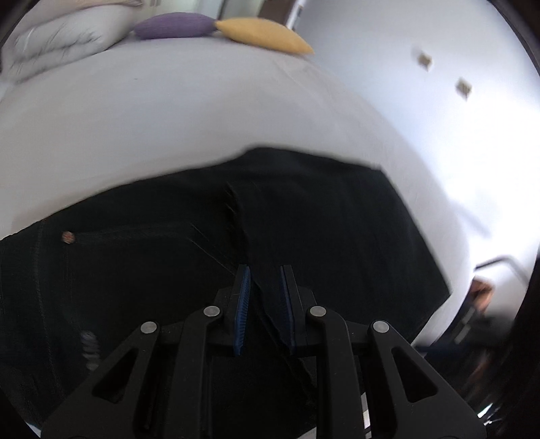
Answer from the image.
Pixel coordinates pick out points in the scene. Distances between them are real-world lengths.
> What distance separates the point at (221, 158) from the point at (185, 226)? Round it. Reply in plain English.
A straight line from the point at (221, 158) to the point at (185, 226) would be 5 inches long.
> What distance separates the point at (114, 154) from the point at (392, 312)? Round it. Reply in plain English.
A straight line from the point at (114, 154) to the point at (392, 312) would be 18 inches long.
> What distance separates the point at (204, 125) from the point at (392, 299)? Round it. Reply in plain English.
A straight line from the point at (204, 125) to the point at (392, 299) would be 16 inches long.
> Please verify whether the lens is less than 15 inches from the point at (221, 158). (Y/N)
Y
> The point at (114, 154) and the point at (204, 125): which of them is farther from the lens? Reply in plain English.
Depth comparison of the point at (114, 154) and the point at (204, 125): the farther is the point at (204, 125).
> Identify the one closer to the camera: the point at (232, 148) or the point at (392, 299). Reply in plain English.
Of the point at (392, 299) and the point at (232, 148), the one nearer the lens is the point at (392, 299).
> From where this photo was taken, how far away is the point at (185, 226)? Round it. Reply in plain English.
From where the picture was taken, the point at (185, 226) is about 8 inches away.
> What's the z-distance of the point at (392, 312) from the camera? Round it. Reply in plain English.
The distance between the lens and the point at (392, 312) is 8 inches.
